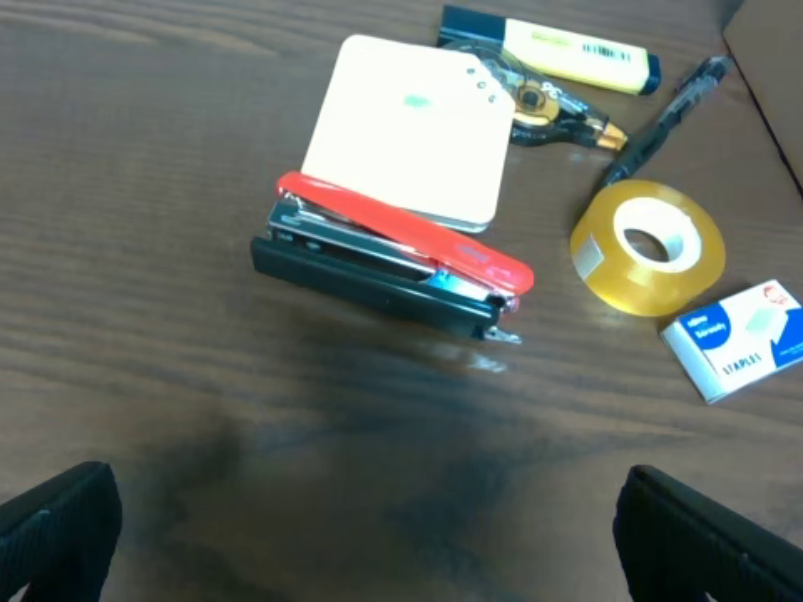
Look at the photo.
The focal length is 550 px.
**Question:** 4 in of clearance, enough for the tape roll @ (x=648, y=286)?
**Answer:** Yes

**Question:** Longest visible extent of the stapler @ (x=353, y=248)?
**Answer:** Approx. 3.8 in

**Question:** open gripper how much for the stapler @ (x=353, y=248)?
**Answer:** Approx. 1.5 in

